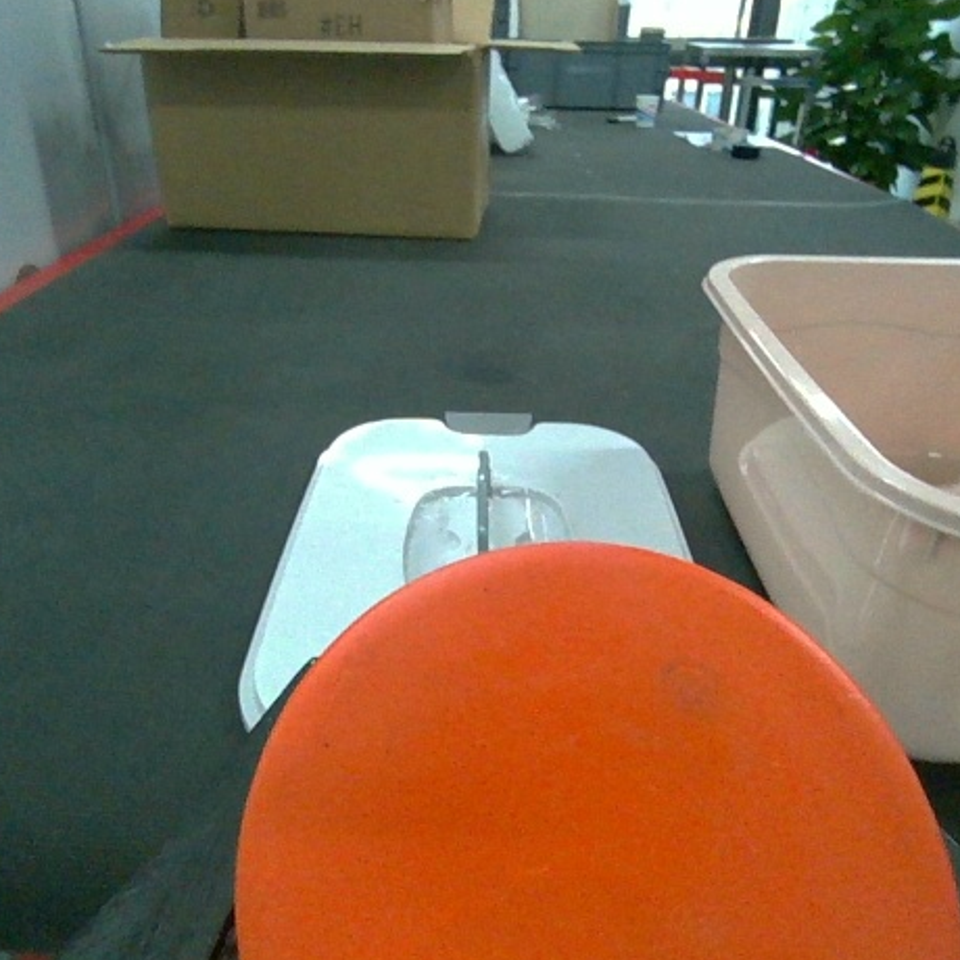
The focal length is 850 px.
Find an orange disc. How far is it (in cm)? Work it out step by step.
Position in the image: (604, 789)
Edge pixels: (259, 764), (910, 764)
Apparent size = 910 - 259 = 651 px
Real size ≈ 5.0 cm
Distance from the camera = focal length × real size / apparent size = 850 × 5.0 / 651 = 6.5 cm
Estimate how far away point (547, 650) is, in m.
0.065
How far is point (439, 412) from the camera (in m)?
0.697
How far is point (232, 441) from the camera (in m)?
0.649
